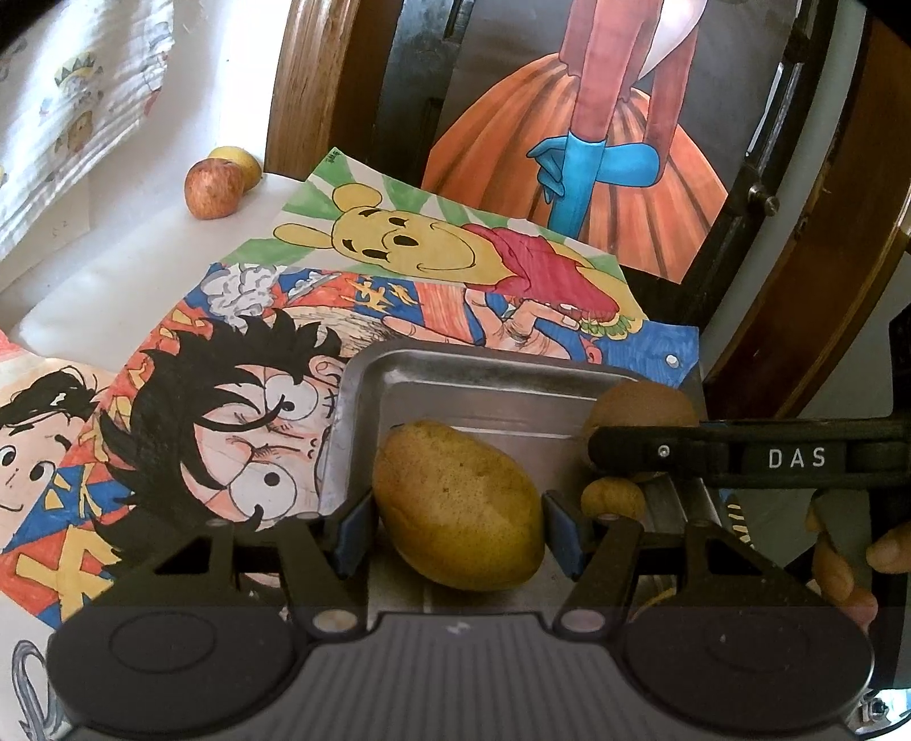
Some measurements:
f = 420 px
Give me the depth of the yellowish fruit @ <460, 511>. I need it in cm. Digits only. 11.9
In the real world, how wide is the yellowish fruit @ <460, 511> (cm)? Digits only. 6.2
